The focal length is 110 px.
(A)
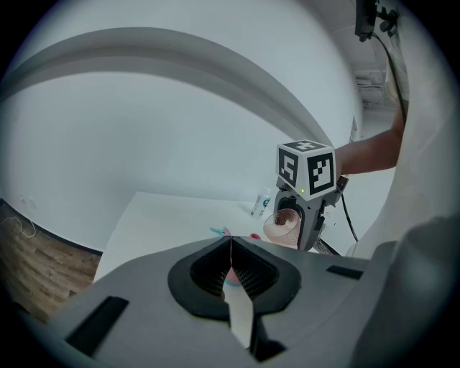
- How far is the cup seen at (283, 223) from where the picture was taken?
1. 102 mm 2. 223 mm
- 2.
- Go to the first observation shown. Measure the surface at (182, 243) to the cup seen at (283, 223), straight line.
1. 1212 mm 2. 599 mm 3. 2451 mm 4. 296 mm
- 4.
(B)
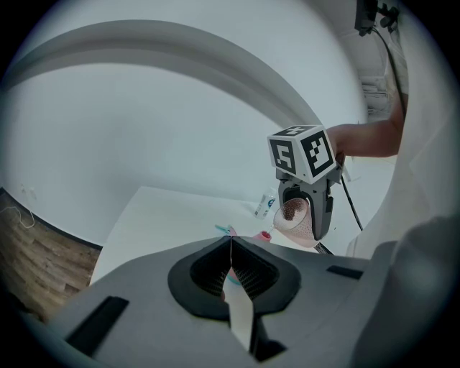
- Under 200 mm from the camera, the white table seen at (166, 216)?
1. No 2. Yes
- 1.
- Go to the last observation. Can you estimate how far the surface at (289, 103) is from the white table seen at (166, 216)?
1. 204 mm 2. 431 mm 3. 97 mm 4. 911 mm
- 4.
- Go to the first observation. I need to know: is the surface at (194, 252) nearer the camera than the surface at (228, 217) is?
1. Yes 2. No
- 1.
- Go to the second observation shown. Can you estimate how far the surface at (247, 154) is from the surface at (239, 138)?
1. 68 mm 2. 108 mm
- 2.
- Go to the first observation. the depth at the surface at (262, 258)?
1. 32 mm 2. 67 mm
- 2.
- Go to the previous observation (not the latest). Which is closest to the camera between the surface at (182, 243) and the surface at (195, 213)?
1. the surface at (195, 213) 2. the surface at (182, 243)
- 2.
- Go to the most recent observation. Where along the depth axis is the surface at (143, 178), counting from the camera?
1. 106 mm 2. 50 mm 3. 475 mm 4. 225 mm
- 3.
